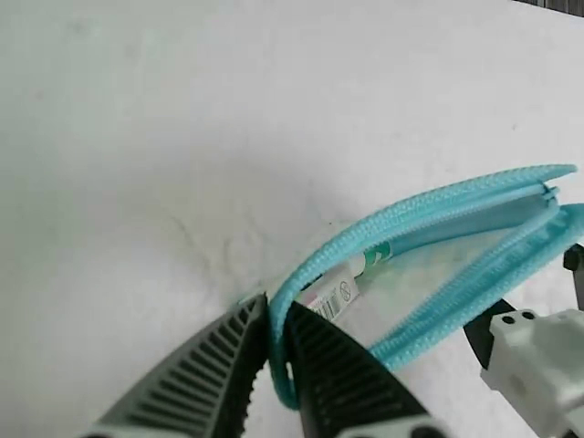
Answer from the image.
> Give the depth of pixel (560, 91) relative to the camera. Write numbers in words.
thirty-five centimetres
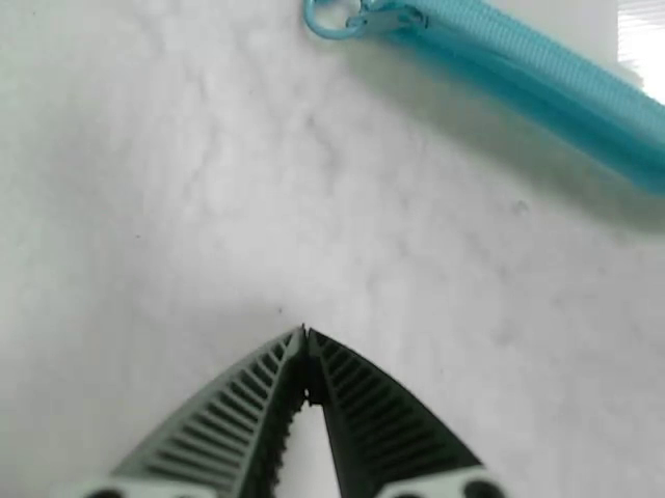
> Give the depth of pixel (646, 298) relative to the camera. Write numbers in words.
sixteen centimetres
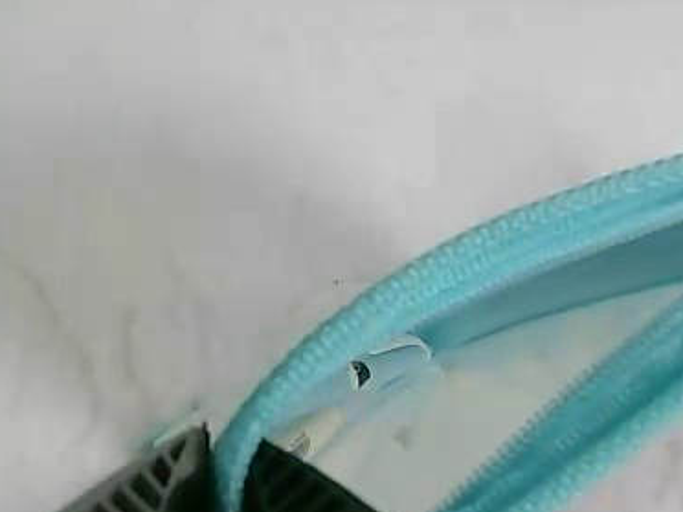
> Give the depth of pixel (162, 156) relative to the camera. Write numbers in words.
thirty-three centimetres
